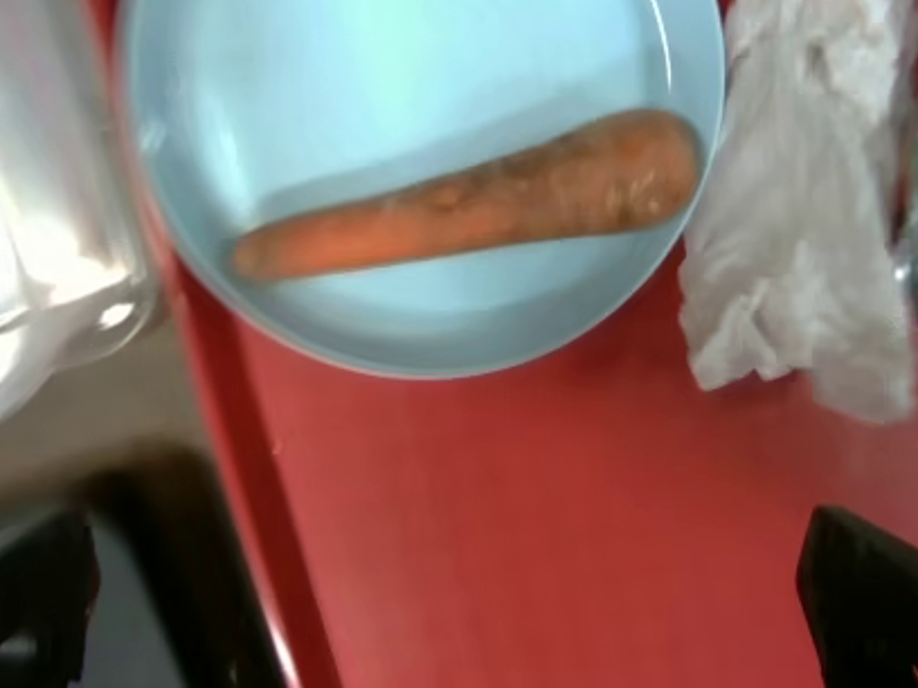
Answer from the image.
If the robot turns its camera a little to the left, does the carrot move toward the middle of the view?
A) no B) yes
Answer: A
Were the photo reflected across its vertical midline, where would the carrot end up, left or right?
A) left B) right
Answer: A
